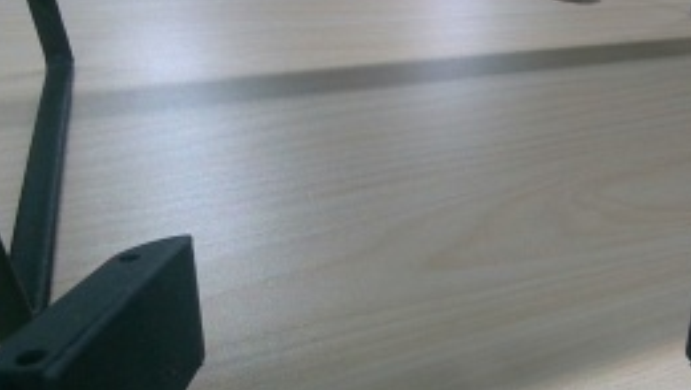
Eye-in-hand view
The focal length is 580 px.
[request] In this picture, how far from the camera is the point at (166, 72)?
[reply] 40.3 centimeters
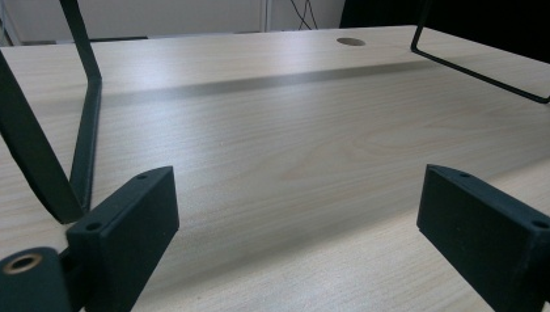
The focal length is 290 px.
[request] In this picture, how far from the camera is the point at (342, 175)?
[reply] 24.7 centimeters
